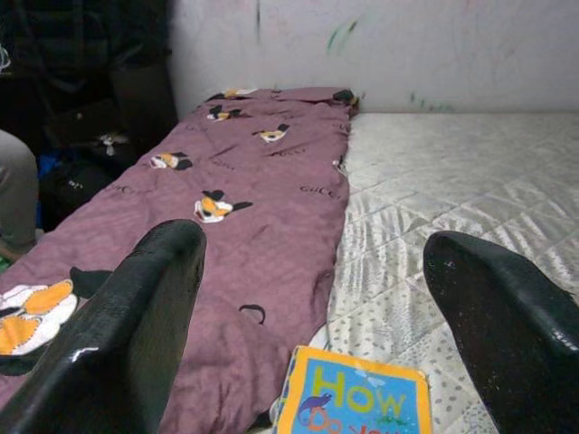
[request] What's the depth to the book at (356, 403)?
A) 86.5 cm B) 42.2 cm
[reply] B
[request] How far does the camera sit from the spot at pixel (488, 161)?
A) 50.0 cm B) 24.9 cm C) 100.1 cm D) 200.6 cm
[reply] C
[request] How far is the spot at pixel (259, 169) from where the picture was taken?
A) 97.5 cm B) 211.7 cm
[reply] A
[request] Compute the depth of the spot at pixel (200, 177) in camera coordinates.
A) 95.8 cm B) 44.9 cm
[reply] A
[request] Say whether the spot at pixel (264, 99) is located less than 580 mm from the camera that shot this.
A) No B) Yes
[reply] A
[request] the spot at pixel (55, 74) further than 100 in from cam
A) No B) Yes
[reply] A
